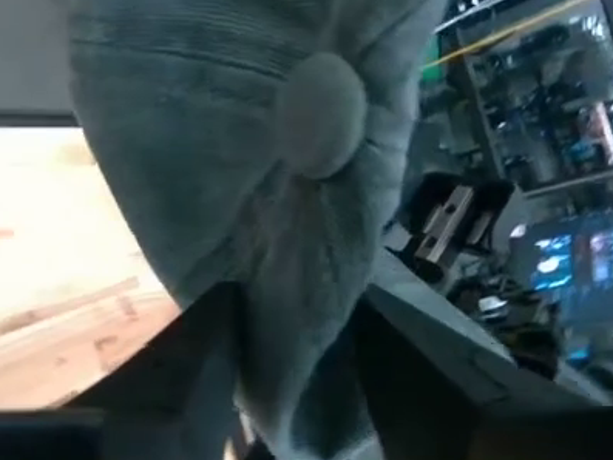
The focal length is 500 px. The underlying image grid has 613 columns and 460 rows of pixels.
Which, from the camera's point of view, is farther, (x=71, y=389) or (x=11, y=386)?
(x=71, y=389)

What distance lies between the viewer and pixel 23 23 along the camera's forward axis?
156.0 centimetres

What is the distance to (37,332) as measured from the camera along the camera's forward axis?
1.729 feet

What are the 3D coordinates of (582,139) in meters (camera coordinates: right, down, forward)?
(1.925, -0.638, 3.704)

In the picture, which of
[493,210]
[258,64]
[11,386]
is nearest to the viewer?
[258,64]

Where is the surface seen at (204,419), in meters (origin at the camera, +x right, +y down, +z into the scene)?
(-0.014, 0.026, 0.069)

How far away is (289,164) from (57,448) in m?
0.07

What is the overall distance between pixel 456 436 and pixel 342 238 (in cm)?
4.0

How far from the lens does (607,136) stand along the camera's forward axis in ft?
11.94

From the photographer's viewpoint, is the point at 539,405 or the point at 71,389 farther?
the point at 71,389

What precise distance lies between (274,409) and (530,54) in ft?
13.87

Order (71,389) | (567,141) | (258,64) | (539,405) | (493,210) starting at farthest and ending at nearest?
(567,141)
(71,389)
(493,210)
(258,64)
(539,405)

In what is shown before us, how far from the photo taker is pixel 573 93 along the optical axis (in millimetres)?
3696

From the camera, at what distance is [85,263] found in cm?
60.1

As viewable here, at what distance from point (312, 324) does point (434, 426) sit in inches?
1.24

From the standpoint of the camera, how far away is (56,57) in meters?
1.65

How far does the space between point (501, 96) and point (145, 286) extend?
12.422ft

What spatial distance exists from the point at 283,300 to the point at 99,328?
569mm

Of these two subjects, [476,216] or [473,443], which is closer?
[473,443]

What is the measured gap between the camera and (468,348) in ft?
0.25

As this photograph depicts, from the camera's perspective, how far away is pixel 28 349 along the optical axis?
51.3 centimetres

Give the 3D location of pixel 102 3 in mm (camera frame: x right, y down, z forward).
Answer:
(-49, -54, 113)

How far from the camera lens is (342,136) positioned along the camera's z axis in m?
0.09
